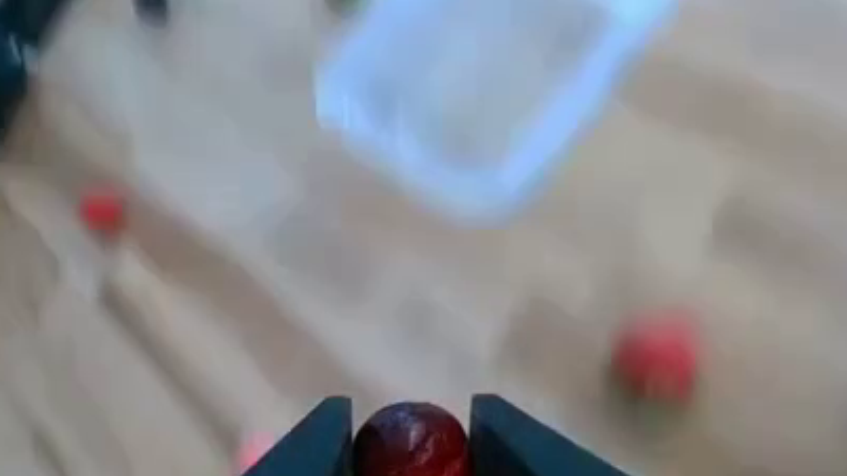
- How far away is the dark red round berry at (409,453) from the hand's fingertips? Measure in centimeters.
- about 1.1 centimeters
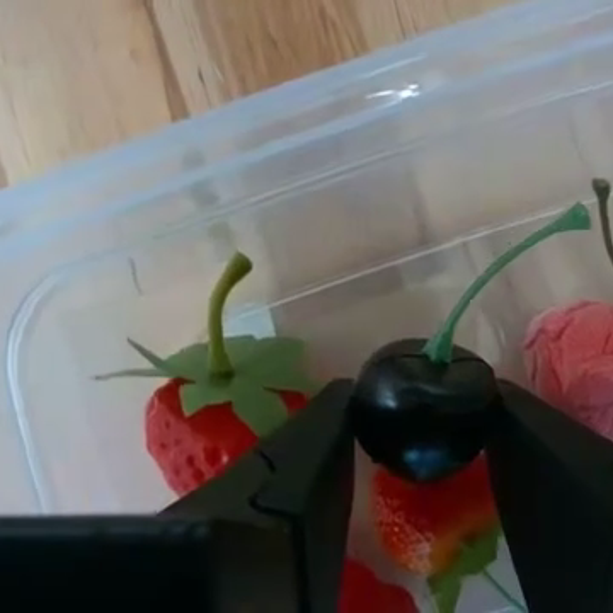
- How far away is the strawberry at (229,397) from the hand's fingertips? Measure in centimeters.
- about 3.9 centimeters
